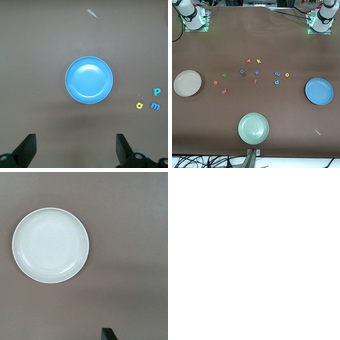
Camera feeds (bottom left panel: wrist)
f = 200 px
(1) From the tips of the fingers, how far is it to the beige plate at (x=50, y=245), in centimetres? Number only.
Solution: 38.7
